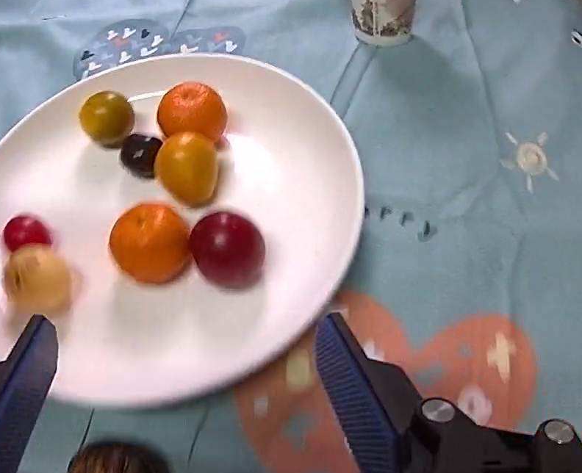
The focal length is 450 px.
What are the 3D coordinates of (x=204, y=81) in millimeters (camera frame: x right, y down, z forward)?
(-61, -114, 314)

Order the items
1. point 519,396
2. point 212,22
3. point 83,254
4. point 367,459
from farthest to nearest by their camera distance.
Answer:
point 212,22 → point 83,254 → point 519,396 → point 367,459

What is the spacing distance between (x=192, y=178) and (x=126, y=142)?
6.3 centimetres

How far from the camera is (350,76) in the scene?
333 mm

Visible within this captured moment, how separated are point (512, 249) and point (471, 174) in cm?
5.7

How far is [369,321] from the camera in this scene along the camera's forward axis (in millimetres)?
228

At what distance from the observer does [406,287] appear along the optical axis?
237 millimetres

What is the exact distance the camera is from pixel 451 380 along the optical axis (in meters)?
0.208

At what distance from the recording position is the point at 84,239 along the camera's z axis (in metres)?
0.259

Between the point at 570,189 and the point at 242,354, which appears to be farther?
the point at 570,189

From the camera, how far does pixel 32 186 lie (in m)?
0.279

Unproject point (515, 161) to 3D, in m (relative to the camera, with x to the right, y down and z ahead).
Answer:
(0.152, -0.046, 0.272)

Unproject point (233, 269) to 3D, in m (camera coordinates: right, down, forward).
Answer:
(-0.028, 0.016, 0.218)

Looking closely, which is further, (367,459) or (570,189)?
(570,189)

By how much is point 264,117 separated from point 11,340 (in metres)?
0.212

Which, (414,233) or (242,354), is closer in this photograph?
(242,354)

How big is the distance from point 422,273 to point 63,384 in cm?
19.1

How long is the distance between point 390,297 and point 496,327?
0.200ft

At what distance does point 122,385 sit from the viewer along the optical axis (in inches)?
7.73

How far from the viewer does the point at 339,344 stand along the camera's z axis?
0.103 meters

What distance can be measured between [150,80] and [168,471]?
268 millimetres

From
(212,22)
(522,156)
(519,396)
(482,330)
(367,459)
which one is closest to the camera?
(367,459)

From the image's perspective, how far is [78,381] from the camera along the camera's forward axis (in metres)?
0.195
